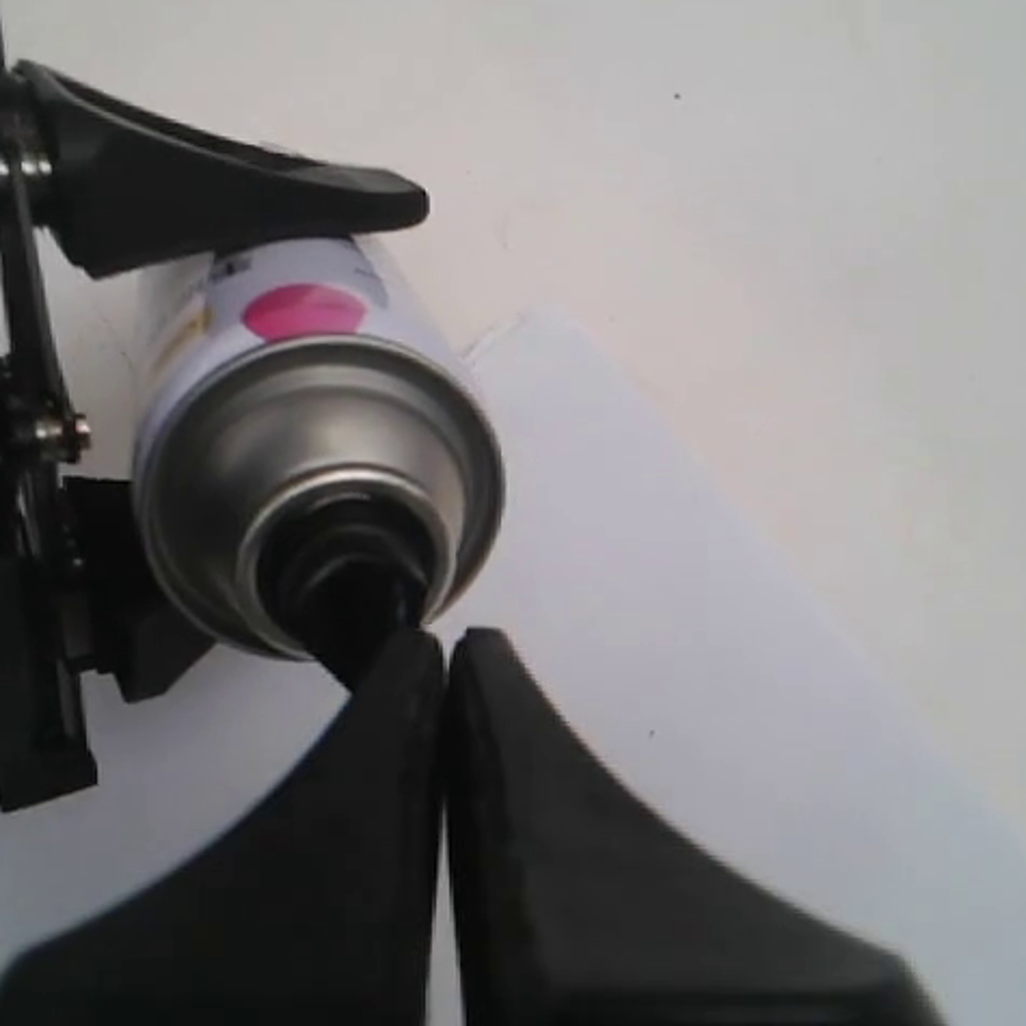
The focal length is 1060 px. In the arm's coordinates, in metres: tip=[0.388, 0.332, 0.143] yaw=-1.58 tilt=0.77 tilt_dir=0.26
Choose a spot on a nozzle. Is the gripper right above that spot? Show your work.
Nozzle: at (351, 579)
Spot straight below the gripper: (580, 835)
Error right in the image ≈ -0.014 m
Error up in the image ≈ 0.025 m
Image right, in the arm's axes = (cos(yaw), sin(yaw)) = (cos(-1.58), sin(-1.58)) = (-0.009, -1.000)
Image up, in the arm's axes = (-sin(yaw), cos(yaw)) = (1.000, -0.009)
Move = error right * image right + error up * image up = -0.014 * (-0.009, -1.000) + 0.025 * (1.000, -0.009) = (0.025, 0.014) m
Target = tip + move = (0.388, 0.332) + (0.025, 0.014) = (0.413, 0.346) m
Distance to move = sqrt(0.025^2 + 0.014^2) = 0.029 m
Lined up (within 0.02 m)? 0.029 >= 0.02, so no
